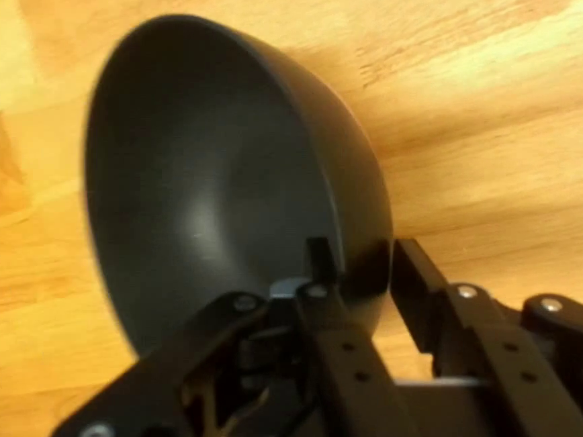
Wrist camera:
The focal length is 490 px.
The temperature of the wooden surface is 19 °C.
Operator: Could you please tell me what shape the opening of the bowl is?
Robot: Round
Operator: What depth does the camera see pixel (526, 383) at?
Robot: 8.8 centimetres
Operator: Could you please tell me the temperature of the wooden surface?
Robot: 19 °C
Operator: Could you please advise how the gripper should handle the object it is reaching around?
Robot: Please grip it gently but firmly by the rim so that it doesn't slip or tip over.
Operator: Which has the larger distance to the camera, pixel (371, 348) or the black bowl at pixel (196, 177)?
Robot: the black bowl at pixel (196, 177)
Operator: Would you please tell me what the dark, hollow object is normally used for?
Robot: It is normally used for holding or serving food.
